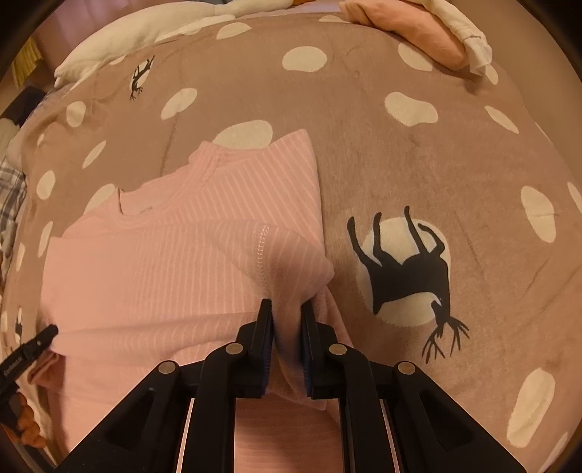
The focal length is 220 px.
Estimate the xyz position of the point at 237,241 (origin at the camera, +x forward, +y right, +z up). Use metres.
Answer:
(0.123, -0.030, 0.005)

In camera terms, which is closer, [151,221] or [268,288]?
[268,288]

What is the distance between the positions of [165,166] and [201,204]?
10.3 cm

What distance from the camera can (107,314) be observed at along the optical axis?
0.127 metres

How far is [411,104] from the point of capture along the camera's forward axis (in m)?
0.194

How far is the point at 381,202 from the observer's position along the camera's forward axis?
0.486ft

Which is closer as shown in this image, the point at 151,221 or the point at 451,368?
the point at 451,368

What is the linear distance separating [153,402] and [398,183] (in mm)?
188

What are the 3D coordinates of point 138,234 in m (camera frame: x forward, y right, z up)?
(0.158, -0.129, 0.013)

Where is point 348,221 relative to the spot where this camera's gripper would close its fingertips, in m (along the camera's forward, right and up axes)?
(0.016, 0.037, 0.056)

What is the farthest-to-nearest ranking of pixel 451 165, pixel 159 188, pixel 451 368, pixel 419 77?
1. pixel 419 77
2. pixel 159 188
3. pixel 451 165
4. pixel 451 368

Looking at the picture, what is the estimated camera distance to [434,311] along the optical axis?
113 mm

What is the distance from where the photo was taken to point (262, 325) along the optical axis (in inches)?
3.46

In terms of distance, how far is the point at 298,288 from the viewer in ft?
0.340

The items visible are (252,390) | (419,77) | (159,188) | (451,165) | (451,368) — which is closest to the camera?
(252,390)

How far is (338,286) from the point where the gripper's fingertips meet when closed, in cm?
3.1

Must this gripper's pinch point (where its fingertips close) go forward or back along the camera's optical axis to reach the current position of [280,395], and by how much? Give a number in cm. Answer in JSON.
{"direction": "back", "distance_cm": 2.4}

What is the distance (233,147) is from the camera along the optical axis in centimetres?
19.6

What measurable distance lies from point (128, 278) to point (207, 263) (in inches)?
2.95

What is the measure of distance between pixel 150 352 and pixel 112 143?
14.41 inches

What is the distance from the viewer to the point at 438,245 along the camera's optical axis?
0.128 m

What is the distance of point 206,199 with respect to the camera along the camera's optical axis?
156mm

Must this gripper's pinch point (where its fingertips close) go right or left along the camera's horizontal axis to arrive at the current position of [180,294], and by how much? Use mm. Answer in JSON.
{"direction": "left", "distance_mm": 69}

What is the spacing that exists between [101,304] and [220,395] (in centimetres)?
16.0

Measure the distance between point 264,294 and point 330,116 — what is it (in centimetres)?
18.5

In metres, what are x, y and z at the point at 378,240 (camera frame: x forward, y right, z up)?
(0.137, 0.056, 0.006)

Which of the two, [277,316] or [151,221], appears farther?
[151,221]
